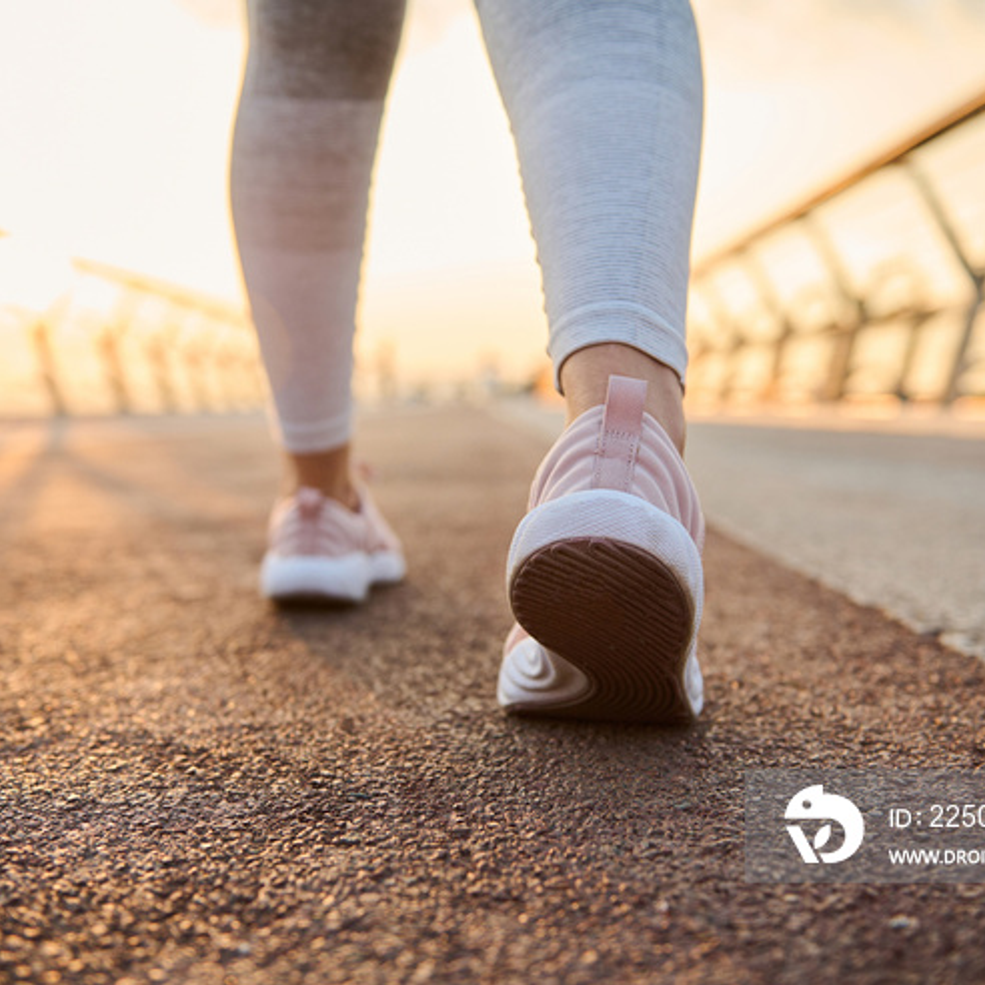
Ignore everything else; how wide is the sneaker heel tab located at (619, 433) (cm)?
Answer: Just about 2.2 cm.
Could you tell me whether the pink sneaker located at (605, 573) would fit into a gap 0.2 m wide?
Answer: Yes.
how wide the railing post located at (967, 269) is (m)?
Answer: 0.070 m wide.
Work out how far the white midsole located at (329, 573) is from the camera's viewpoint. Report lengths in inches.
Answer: The white midsole located at (329, 573) sits about 34.7 in away.
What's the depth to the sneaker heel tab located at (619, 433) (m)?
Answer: Its depth is about 0.517 m.
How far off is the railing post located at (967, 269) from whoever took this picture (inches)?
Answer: Estimated at 144.8 in.
